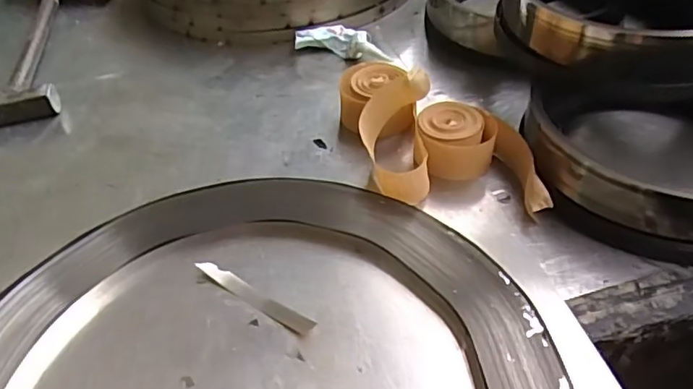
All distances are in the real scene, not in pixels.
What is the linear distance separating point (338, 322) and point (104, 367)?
0.416 feet

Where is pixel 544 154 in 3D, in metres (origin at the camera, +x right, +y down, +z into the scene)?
(0.131, -0.026, 0.364)

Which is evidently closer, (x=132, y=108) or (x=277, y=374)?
(x=277, y=374)

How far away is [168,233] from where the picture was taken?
0.348 m

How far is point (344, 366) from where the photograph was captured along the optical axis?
0.287 meters

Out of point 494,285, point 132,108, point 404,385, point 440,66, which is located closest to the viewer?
point 404,385

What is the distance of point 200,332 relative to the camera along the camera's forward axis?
30.6 cm

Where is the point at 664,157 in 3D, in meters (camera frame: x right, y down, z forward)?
(0.233, -0.027, 0.404)

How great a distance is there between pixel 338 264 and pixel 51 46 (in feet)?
1.361

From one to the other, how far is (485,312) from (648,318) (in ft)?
0.310

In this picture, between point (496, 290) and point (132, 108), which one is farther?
point (132, 108)

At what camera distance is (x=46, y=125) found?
0.455 m

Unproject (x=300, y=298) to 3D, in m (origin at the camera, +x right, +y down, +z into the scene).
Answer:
(-0.026, 0.060, 0.318)

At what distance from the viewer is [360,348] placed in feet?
0.964

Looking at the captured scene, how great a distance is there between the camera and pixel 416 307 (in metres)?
0.308

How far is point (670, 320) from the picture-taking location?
307 millimetres

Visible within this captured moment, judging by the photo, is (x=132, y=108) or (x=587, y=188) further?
(x=132, y=108)

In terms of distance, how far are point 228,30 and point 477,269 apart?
1.136 ft

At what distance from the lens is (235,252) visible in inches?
13.41

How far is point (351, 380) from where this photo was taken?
0.923 feet

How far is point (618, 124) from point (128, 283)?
0.373 m

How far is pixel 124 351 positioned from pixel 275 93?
0.814ft

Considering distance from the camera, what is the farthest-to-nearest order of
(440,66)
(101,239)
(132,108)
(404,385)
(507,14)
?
(440,66), (132,108), (507,14), (101,239), (404,385)
